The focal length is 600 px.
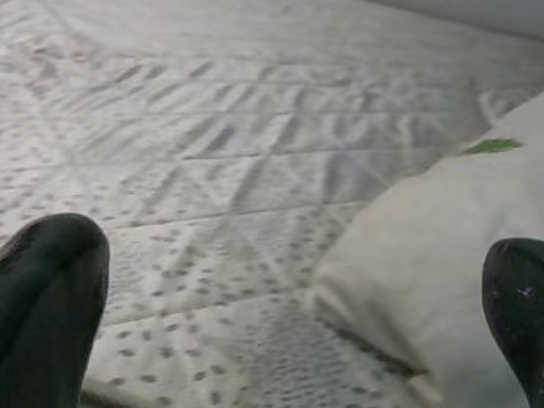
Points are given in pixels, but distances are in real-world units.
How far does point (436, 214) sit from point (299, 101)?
1.416 feet

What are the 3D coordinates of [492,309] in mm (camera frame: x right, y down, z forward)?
(38, 18, 103)

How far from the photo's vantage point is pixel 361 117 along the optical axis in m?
0.760

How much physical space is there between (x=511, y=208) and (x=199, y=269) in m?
0.211

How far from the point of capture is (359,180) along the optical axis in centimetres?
60.6

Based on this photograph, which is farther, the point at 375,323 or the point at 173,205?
the point at 173,205

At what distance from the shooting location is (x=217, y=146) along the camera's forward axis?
1.975 ft

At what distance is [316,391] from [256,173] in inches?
10.45

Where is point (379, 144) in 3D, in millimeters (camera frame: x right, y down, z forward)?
(125, -69, 697)

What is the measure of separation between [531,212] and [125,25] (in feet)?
2.400

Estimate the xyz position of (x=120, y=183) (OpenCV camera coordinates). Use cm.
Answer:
(-12.9, -1.7, 50.7)

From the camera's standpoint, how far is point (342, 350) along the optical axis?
38.5 centimetres

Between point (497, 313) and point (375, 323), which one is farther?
point (375, 323)

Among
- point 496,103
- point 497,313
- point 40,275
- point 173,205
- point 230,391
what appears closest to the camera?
point 40,275

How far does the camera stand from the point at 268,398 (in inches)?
13.28

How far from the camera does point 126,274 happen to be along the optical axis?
404 millimetres

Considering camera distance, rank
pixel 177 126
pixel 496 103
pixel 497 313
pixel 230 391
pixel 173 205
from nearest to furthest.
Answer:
pixel 497 313 < pixel 230 391 < pixel 173 205 < pixel 177 126 < pixel 496 103

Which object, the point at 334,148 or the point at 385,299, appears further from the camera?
the point at 334,148

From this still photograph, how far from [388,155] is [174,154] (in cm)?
24.5

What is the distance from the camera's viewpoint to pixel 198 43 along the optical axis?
894mm

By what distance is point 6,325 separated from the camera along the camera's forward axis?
0.065 meters

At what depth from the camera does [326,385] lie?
13.99 inches

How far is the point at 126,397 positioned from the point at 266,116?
0.437 m
